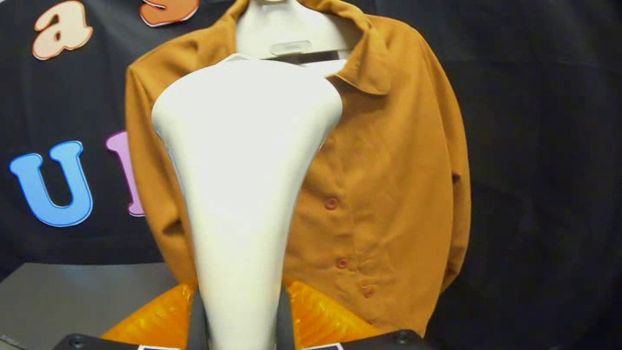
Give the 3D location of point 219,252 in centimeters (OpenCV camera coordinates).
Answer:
(-3.5, 3.6, 10.6)

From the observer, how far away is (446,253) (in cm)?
37.6

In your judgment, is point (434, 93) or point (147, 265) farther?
point (147, 265)

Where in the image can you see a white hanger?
(280, 27)

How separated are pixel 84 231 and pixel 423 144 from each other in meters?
1.007

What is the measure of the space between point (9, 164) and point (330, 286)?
1085 mm

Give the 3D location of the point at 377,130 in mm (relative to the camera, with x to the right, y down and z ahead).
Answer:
(80, -58, 327)

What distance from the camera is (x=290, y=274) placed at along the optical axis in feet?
1.154

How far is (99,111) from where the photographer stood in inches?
26.22

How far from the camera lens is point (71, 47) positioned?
57.0 centimetres

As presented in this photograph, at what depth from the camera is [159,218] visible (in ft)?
0.951

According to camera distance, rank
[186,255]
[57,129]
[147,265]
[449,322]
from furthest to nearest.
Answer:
1. [449,322]
2. [57,129]
3. [147,265]
4. [186,255]

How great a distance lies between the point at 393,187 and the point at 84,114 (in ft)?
2.850

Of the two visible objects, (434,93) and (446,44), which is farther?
(446,44)

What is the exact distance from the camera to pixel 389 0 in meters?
0.831

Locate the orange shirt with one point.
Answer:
(393,179)

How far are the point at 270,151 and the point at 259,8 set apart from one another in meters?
0.279

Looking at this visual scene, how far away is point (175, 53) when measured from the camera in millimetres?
274

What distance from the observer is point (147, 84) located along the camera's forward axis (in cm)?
27.0
